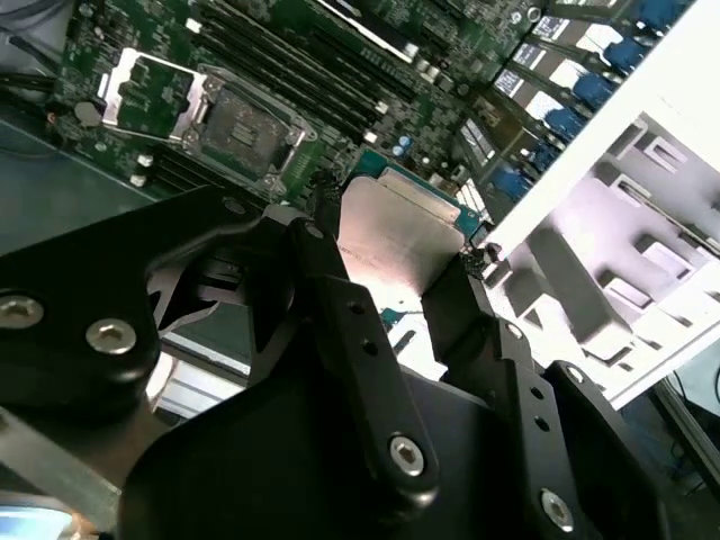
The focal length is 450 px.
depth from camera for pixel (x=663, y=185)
38.9cm
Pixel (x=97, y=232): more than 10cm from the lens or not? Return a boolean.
false
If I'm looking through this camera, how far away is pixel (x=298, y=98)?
34.6cm
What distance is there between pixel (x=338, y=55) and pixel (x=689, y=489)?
254.1cm
